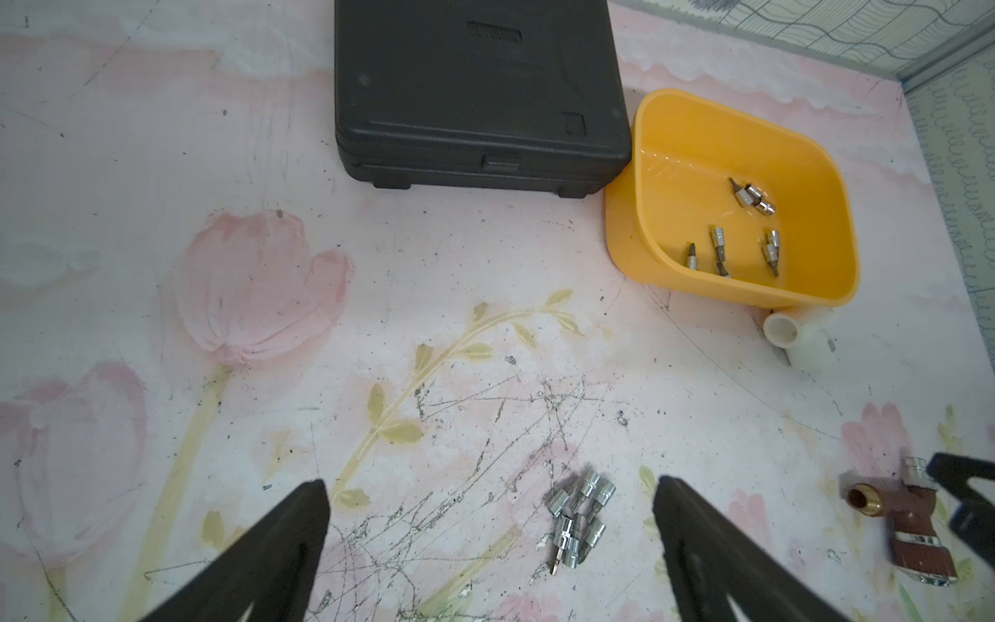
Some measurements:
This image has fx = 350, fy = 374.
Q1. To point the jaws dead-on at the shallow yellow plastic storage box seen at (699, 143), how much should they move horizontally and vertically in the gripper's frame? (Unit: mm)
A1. 213 millimeters to the right and 63 millimeters up

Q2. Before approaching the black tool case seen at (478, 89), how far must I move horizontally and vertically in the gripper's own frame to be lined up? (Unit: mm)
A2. 9 millimeters to the left and 103 millimeters up

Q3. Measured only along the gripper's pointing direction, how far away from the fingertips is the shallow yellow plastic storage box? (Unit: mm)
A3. Roughly 324 millimeters

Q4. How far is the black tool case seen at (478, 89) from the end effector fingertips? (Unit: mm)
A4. Roughly 252 millimeters

